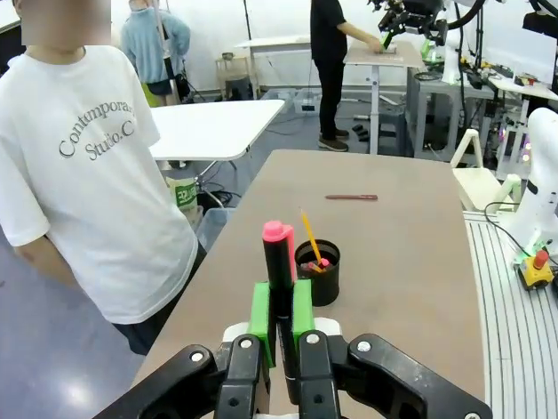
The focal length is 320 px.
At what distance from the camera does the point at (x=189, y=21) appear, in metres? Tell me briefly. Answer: 3.91 m or so.
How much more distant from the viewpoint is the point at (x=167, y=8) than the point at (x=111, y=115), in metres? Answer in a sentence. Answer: I'd say 3.19 m.
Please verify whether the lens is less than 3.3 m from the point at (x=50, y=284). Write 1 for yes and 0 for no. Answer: 1
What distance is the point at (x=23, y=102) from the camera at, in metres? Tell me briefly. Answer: 0.43 m from the camera.
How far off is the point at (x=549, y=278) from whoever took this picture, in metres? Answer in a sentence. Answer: Its depth is about 0.63 m.
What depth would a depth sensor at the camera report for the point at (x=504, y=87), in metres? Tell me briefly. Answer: Depth: 1.81 m.
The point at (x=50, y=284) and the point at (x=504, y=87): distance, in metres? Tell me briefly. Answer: approx 3.68 m
